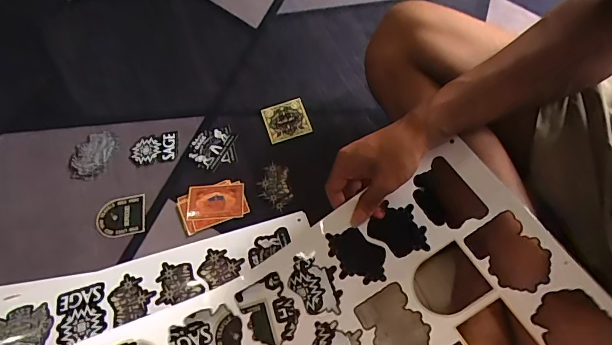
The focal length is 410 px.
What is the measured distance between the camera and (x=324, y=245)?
47.1 cm

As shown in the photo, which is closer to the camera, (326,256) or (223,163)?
(326,256)

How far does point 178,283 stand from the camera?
19.59 inches

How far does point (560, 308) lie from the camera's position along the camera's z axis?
38.4cm

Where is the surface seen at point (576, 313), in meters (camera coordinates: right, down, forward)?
(0.248, 0.130, 0.379)

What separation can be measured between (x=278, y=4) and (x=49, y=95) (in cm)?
42.4

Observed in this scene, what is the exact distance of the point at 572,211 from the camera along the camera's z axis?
1.516 feet

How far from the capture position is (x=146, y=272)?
0.508 metres

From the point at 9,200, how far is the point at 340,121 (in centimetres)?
50.6

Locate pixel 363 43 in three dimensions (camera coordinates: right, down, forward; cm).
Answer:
(9.4, -21.1, 67.4)

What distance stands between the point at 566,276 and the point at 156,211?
19.80 inches

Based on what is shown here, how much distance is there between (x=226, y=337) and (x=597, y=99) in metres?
0.477

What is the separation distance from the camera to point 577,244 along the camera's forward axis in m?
0.459

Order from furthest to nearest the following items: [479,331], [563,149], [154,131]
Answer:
[154,131]
[563,149]
[479,331]

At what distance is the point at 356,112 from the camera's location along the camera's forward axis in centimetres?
62.7

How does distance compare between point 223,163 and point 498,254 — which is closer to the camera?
point 498,254

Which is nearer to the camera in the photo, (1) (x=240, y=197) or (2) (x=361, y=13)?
(1) (x=240, y=197)

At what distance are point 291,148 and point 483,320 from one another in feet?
1.132

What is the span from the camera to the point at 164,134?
0.643 metres

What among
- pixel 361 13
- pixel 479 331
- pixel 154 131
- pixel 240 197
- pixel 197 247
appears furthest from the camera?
pixel 361 13

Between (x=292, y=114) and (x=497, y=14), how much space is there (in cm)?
39.4

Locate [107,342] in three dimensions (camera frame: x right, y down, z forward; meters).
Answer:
(-0.201, 0.172, 0.416)

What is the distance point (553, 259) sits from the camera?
0.398 m
